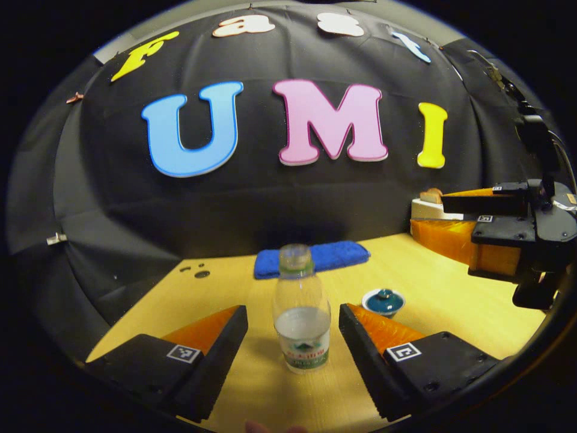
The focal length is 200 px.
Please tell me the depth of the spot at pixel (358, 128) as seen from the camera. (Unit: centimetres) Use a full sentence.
Along the camera's viewing axis, the spot at pixel (358, 128) is 50.7 cm out.
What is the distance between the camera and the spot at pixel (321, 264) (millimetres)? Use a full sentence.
The camera sees the spot at pixel (321, 264) at a depth of 504 mm.
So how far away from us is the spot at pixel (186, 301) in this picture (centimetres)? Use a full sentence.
The camera is separated from the spot at pixel (186, 301) by 39.0 cm.
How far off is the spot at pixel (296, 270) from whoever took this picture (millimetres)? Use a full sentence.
The spot at pixel (296, 270) is at a depth of 168 mm.
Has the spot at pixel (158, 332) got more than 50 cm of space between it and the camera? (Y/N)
N.
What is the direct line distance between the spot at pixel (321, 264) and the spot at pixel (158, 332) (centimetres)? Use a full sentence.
Measured in 3D, the distance from the spot at pixel (321, 264) to the spot at pixel (158, 332) is 45.3 cm.
